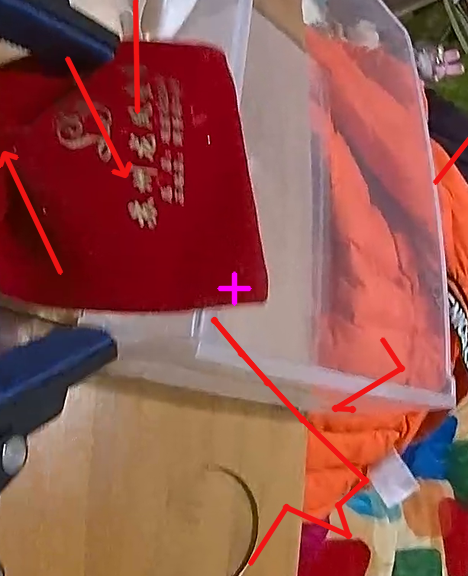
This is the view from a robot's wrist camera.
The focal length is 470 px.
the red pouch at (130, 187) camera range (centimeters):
10
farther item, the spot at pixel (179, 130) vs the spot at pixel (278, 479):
spot at pixel (278, 479)
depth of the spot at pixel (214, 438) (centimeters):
21
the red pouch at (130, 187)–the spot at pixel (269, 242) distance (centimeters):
16
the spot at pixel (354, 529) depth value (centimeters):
52
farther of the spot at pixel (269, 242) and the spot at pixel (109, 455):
spot at pixel (269, 242)
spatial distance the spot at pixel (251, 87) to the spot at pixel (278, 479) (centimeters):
22
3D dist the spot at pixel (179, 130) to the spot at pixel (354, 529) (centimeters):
57
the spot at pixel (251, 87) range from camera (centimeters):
26
